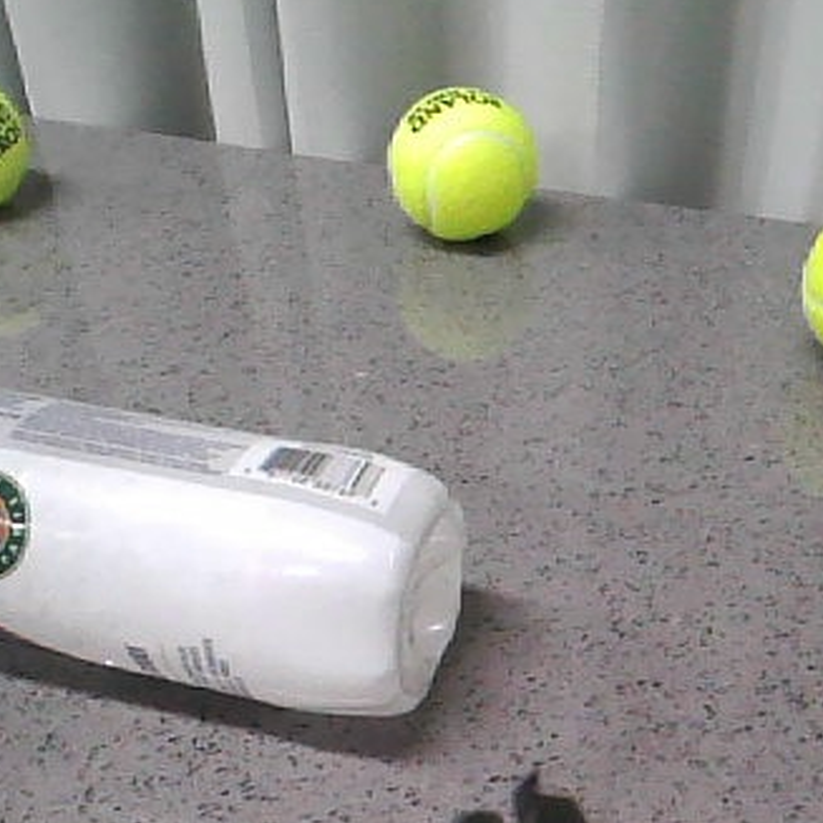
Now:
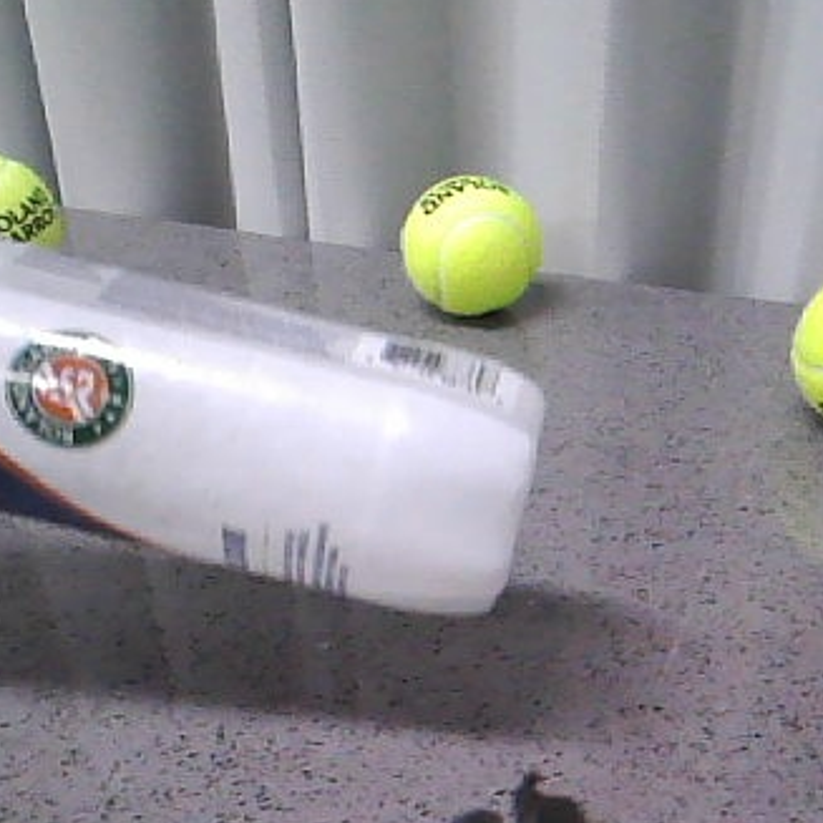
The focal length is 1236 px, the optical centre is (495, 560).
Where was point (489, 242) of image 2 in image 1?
[481, 162]
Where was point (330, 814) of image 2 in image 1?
[317, 804]
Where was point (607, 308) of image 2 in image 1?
[607, 229]
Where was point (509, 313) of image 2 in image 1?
[504, 237]
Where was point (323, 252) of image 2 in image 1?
[306, 168]
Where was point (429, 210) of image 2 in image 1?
[416, 126]
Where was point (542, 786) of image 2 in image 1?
[540, 780]
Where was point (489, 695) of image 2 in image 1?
[482, 670]
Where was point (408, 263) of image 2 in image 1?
[396, 183]
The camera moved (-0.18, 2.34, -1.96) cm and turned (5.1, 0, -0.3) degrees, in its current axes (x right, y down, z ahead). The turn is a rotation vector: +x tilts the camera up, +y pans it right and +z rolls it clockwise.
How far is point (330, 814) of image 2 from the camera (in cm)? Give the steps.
In image 1: (317, 804)
Lens distortion: small
Without the rotation = (317, 804) rotated by (-5.1, 0, 0.3) degrees = (311, 920)
Disparity in y = 920 - 814 = 106 px
Pixels from centre = 920 - 560 = 360 px
Depth = (focal length * move down - pixels from centre * move ahead) / disparity = (1236 * 2.34 - 360 * (-1.96)) / 106 = (2892.24 - (-705.6)) / 106 = 3597.84 / 106 = 33.9 cm
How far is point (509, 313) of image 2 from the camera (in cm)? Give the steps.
In image 1: (504, 237)
Lens distortion: small
Without the rotation = (504, 237) rotated by (-5.1, 0, 0.3) degrees = (505, 352)
Disparity in y = 352 - 313 = 39 px
Pixels from centre = 352 - 560 = -208 px
Depth = (focal length * move down - pixels from centre * move ahead) / disparity = (1236 * 2.34 - (-208) * (-1.96)) / 39 = (2892.24 - 407.68) / 39 = 2484.56 / 39 = 63.7 cm
